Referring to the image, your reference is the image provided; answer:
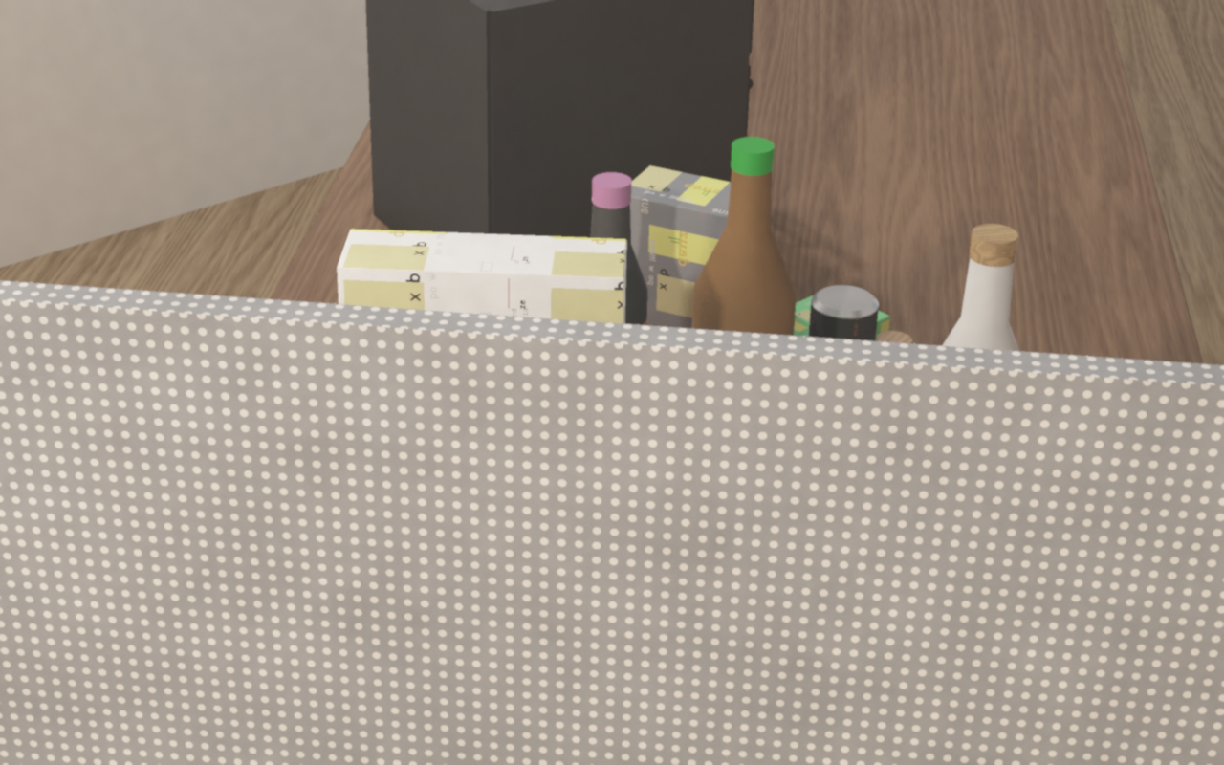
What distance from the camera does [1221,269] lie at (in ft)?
12.822

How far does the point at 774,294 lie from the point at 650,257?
242 mm

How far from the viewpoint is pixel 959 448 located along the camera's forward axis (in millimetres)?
1005

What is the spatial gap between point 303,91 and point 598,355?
3199 millimetres

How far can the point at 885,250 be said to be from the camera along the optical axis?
82.01 inches

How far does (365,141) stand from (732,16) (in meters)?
0.509

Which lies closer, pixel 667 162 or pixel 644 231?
pixel 644 231

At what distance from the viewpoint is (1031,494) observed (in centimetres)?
101.3

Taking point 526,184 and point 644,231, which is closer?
point 644,231

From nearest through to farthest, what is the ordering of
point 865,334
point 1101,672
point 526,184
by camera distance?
point 1101,672
point 865,334
point 526,184

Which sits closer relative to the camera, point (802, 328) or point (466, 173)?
point (802, 328)

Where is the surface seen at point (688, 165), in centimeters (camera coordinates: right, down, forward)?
(7.1, -20.1, 200.0)

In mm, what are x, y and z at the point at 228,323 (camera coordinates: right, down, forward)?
(-181, -28, 1017)

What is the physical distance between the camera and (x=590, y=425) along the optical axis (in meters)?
1.021

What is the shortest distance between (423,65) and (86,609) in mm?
938

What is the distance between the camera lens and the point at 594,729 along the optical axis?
1.109 metres

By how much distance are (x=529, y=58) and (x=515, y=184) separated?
11.5 centimetres

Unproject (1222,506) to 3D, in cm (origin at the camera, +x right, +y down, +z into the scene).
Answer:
(28.5, 5.8, 100.4)

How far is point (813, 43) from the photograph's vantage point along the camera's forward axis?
2582 millimetres

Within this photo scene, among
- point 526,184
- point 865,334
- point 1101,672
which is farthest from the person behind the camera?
point 526,184

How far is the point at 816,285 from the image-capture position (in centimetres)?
201.3

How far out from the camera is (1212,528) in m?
1.011

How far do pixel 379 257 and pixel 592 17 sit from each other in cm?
54.6
